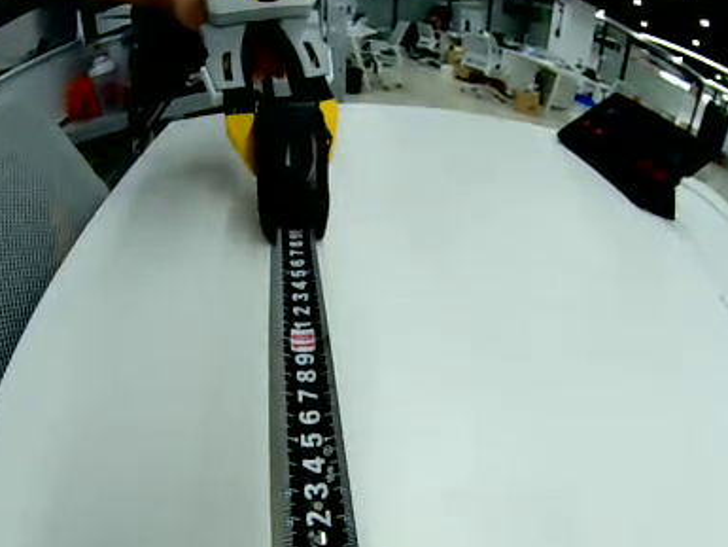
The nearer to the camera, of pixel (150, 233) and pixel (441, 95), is pixel (150, 233).
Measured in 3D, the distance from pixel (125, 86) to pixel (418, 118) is 95.4 cm.
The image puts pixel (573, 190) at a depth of 39.0 cm.
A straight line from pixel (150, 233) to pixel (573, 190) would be 40.6 cm long.
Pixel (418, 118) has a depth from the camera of 52.3 cm.
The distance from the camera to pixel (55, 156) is 28.2 cm.
